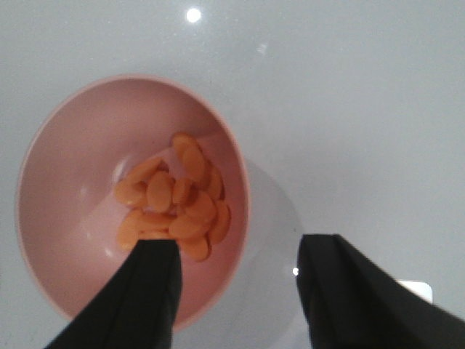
Operator: Is the bowl near x=65, y=219 positioned less than 10 centimeters from the arm's fingertips?
(A) No
(B) Yes
Robot: A
